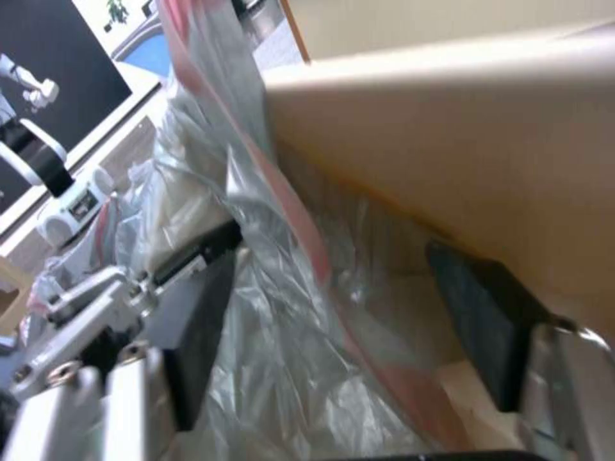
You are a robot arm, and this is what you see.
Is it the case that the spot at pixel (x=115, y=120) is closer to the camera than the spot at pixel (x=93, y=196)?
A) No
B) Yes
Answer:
A
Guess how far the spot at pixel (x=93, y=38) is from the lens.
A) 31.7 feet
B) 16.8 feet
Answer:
B
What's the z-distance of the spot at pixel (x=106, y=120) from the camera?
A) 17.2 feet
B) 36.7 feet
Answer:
A
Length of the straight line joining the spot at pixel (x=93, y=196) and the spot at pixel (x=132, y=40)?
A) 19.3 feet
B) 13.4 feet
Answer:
B
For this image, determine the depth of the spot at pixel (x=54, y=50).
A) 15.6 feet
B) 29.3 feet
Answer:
A
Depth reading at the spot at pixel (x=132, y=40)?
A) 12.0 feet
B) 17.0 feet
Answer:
B
